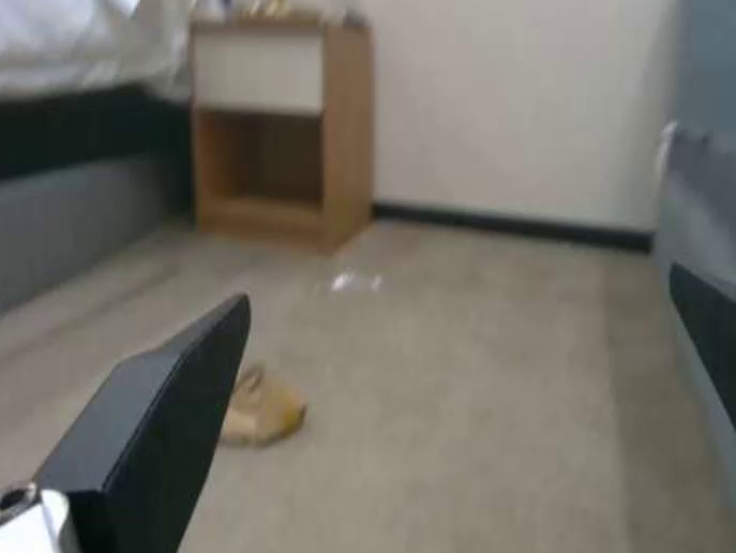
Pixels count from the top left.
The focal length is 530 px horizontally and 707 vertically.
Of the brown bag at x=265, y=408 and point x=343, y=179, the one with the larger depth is point x=343, y=179.
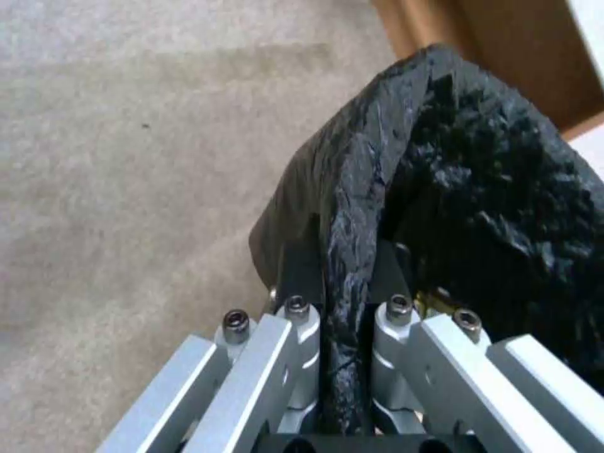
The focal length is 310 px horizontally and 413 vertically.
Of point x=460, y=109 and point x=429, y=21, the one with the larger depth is point x=429, y=21.
